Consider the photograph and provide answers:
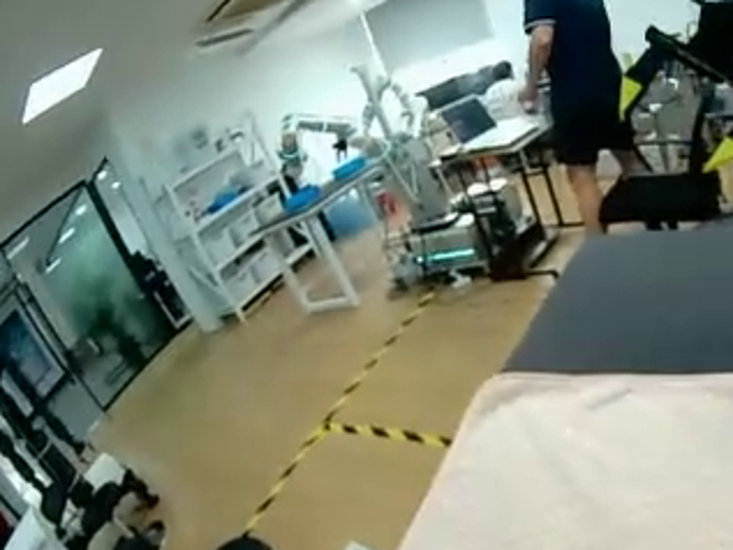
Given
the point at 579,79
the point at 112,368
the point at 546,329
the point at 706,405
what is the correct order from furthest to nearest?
1. the point at 112,368
2. the point at 579,79
3. the point at 546,329
4. the point at 706,405

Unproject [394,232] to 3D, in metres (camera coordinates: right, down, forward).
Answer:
(0.202, -0.325, 3.771)

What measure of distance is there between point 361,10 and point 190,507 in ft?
14.438

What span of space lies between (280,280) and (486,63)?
2707mm

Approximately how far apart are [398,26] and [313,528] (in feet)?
14.666

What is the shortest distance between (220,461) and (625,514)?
91.12 inches

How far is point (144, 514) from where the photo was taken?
226.9 cm

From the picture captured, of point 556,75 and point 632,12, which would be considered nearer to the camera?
point 556,75

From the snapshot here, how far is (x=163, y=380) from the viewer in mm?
3928

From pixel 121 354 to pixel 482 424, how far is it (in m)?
4.931

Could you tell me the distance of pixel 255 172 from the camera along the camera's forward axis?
166.63 inches

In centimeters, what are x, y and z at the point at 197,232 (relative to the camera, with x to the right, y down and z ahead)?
(-136.9, -39.6, 378.9)

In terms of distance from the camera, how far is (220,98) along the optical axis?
400.4 cm

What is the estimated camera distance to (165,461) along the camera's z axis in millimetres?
2647

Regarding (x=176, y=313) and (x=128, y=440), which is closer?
(x=128, y=440)

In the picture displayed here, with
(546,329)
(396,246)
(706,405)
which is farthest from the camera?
(396,246)

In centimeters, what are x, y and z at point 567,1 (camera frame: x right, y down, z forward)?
(69.1, -119.2, 170.6)

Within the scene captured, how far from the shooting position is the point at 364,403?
2080mm

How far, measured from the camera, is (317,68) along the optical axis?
4.597m

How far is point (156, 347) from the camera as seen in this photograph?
15.862 ft

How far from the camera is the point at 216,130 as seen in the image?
398.9 cm

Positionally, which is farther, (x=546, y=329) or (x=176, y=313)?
(x=176, y=313)

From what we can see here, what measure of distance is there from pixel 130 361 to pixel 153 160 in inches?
81.99
